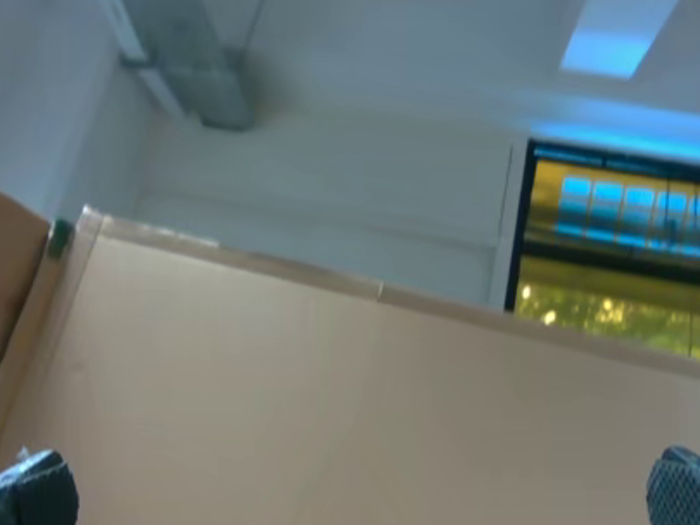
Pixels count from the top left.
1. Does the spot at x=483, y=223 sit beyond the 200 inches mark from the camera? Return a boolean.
False
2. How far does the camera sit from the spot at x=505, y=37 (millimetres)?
About 2576 millimetres.
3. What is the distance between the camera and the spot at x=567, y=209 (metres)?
2.570 metres or so.
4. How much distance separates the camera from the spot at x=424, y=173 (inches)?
The depth is 107.7 inches.
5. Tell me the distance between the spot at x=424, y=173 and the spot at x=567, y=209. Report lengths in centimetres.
~69.2 centimetres
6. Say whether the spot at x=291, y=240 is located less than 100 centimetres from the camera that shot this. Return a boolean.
False
